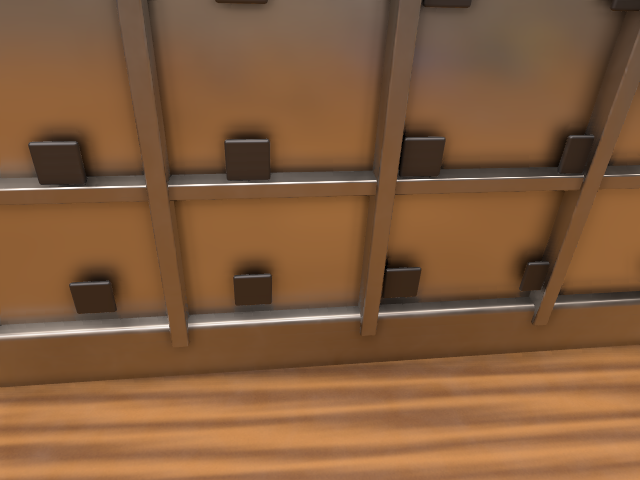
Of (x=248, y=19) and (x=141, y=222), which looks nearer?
(x=248, y=19)

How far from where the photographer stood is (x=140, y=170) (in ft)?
1.879

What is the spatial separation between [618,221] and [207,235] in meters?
0.536

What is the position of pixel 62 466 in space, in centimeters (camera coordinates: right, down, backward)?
(-29.8, 26.2, -60.7)

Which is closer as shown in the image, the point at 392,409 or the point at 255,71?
the point at 255,71

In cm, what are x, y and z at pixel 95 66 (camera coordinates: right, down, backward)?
(-21.7, -16.7, -50.7)

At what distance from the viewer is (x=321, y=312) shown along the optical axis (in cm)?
71.0

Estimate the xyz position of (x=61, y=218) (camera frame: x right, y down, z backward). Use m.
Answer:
(-0.292, -0.024, -0.593)

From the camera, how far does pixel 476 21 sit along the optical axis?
0.528m

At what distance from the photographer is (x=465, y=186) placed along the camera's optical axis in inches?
23.89

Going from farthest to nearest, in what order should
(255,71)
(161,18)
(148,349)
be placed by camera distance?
(148,349)
(255,71)
(161,18)

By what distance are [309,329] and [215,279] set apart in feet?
0.470

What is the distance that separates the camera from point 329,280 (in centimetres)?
69.3

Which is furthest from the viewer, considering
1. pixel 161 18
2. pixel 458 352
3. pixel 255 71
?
pixel 458 352

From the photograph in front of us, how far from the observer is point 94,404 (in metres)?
0.680

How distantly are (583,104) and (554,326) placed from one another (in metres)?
0.329

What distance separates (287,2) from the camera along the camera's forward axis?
1.628ft

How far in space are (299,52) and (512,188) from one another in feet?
0.958

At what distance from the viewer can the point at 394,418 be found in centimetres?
68.0

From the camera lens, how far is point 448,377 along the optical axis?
74.2 cm

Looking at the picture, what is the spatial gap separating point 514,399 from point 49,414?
0.608 m

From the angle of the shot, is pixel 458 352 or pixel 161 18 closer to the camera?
pixel 161 18

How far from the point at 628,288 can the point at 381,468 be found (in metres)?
0.455
